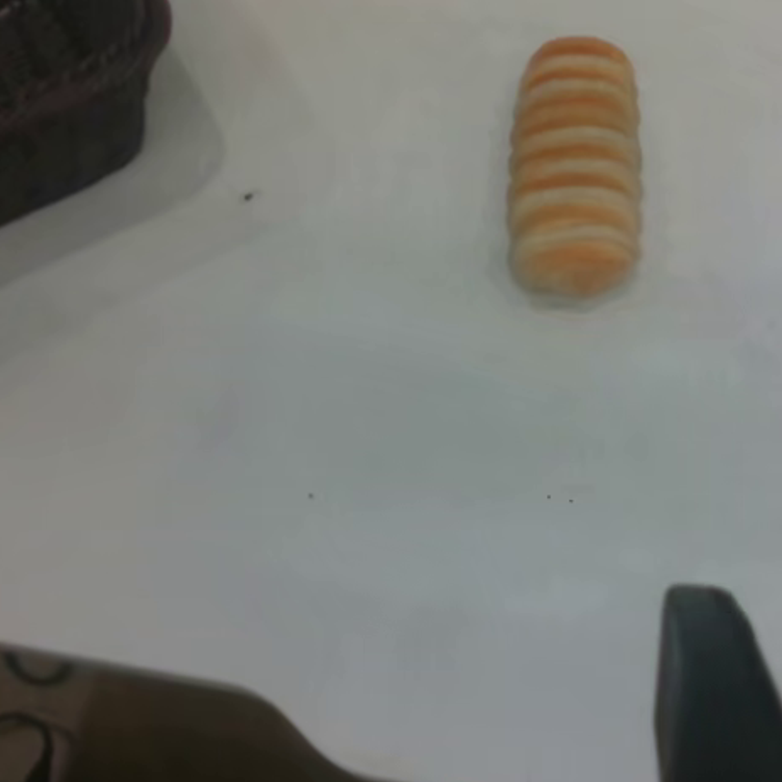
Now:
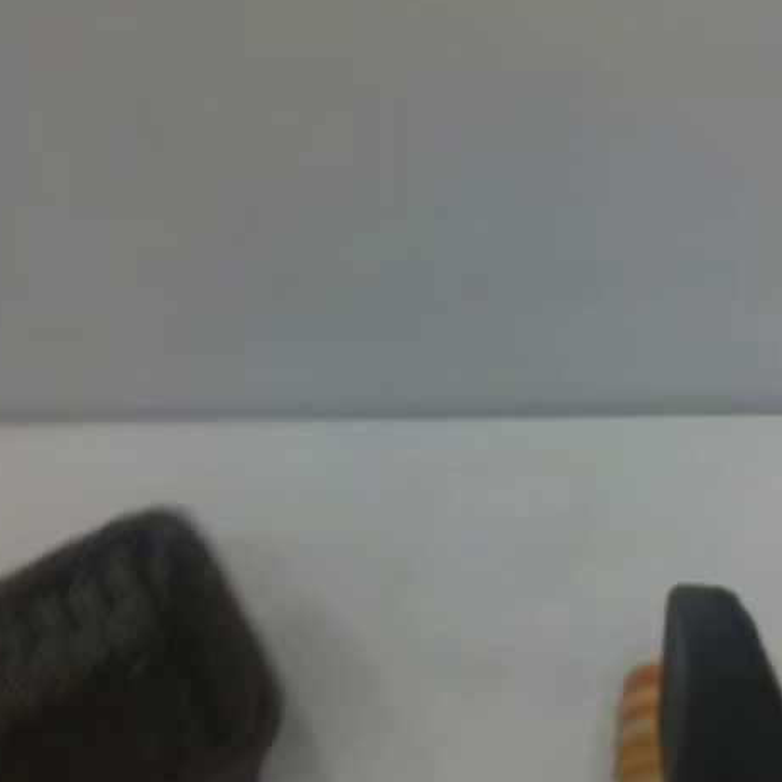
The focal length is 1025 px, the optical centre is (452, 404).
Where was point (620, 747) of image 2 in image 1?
[521, 122]
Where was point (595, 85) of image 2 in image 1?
out of view
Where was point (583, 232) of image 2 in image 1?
out of view
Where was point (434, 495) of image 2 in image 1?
out of view
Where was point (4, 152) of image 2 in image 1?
out of view
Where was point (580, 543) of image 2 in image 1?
out of view
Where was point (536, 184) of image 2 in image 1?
out of view
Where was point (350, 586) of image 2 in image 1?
out of view
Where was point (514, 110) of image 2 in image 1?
out of view
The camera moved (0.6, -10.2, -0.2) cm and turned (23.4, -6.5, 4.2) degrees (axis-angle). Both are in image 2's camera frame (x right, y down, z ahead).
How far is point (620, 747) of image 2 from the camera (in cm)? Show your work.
Same point in image 1: (521, 122)
Lens distortion: small
With the camera's turn undone = (521, 122) rotated by (-23.4, 6.5, -4.2) degrees = (632, 539)
Shift in y = 539 − 747 = -208 px
Pixels from centre = 539 − 404 = 135 px
Depth = (focal length × move down − pixels from centre × move ahead) / shift = (1025 × (-10.2) − 135 × (-0.2)) / (-208) = (-10455 − (-27)) / (-208) = -10428 / (-208) = 50.1 cm
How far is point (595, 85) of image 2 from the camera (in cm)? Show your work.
Same point in image 1: out of view, so can't triangulate
Estimated depth ≈ 57.6 cm
